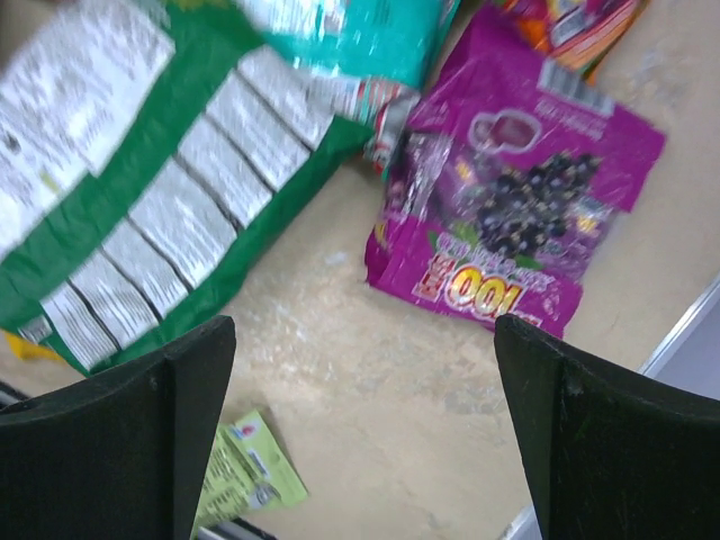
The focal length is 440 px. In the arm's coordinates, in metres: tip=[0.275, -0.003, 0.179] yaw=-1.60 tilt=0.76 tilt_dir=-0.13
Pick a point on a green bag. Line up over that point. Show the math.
Green bag: pixel (146, 214)
Spot straight below the gripper: (344, 267)
Offset right in the image ≈ -0.121 m
Offset up in the image ≈ 0.038 m
Image right, in the arm's axes = (cos(yaw), sin(yaw)) = (cos(-1.60), sin(-1.60)) = (-0.029, -1.000)
Image up, in the arm's axes = (-sin(yaw), cos(yaw)) = (1.000, -0.029)
Move = offset right * image right + offset up * image up = -0.121 * (-0.029, -1.000) + 0.038 * (1.000, -0.029) = (0.042, 0.120) m
Target = tip + move = (0.275, -0.003) + (0.042, 0.120) = (0.317, 0.117) m
Length of the move = sqrt(0.042^2 + 0.120^2) = 0.127 m
Lined up before the move (within 0.02 m)? 0.127 >= 0.02, so no
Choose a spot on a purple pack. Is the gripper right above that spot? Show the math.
Purple pack: pixel (518, 214)
Spot straight below the gripper: (344, 267)
Offset right in the image ≈ 0.101 m
Offset up in the image ≈ 0.036 m
Image right, in the arm's axes = (cos(yaw), sin(yaw)) = (cos(-1.60), sin(-1.60)) = (-0.029, -1.000)
Image up, in the arm's axes = (-sin(yaw), cos(yaw)) = (1.000, -0.029)
Move = offset right * image right + offset up * image up = 0.101 * (-0.029, -1.000) + 0.036 * (1.000, -0.029) = (0.033, -0.102) m
Target = tip + move = (0.275, -0.003) + (0.033, -0.102) = (0.308, -0.105) m
Length of the move = sqrt(0.033^2 + (-0.102)^2) = 0.107 m
Lined up (within 0.02 m)? 0.107 >= 0.02, so no
